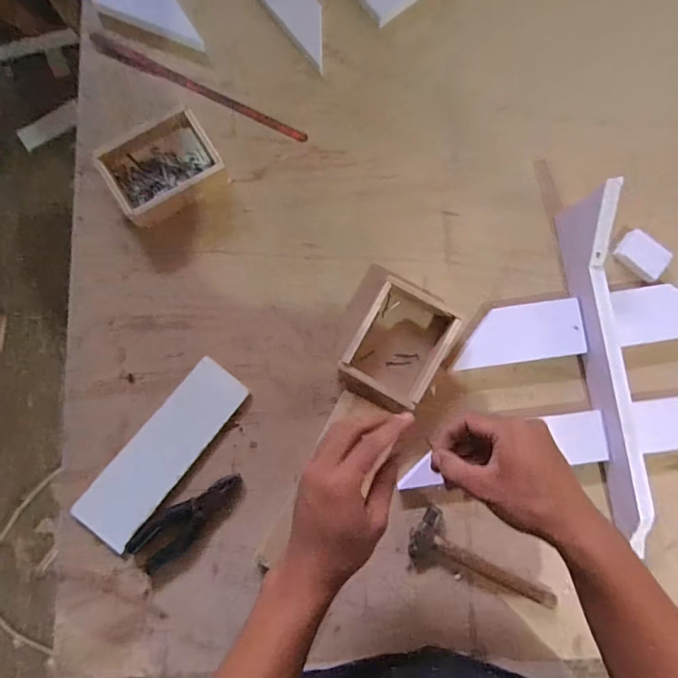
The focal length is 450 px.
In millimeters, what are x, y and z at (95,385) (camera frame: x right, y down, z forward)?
(-289, 55, 541)

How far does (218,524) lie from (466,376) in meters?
0.36

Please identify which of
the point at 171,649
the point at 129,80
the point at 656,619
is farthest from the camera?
the point at 129,80

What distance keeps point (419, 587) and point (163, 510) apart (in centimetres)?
32.2

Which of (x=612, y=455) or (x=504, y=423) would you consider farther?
(x=612, y=455)

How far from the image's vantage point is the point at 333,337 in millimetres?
572

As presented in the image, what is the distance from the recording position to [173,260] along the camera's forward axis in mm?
548

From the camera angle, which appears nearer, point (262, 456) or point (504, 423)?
point (504, 423)

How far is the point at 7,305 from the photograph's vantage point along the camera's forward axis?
1.41 m

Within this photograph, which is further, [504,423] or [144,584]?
[144,584]

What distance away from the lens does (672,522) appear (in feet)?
1.86

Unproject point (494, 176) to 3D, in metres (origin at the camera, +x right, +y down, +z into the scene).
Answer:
(0.210, -0.220, 0.614)

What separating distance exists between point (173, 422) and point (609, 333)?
528 millimetres

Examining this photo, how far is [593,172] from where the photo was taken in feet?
2.01

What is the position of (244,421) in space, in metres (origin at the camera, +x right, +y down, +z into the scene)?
(-0.116, 0.102, 0.561)

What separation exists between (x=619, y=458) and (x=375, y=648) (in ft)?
1.21

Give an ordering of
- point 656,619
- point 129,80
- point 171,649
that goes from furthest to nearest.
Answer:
point 129,80
point 171,649
point 656,619

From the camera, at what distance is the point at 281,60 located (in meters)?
0.60

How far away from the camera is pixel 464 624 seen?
0.55 metres

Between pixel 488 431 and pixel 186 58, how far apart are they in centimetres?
60.1

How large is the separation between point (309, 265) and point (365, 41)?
12.52 inches

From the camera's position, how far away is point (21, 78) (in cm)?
132.1

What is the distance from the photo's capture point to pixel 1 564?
1264 millimetres
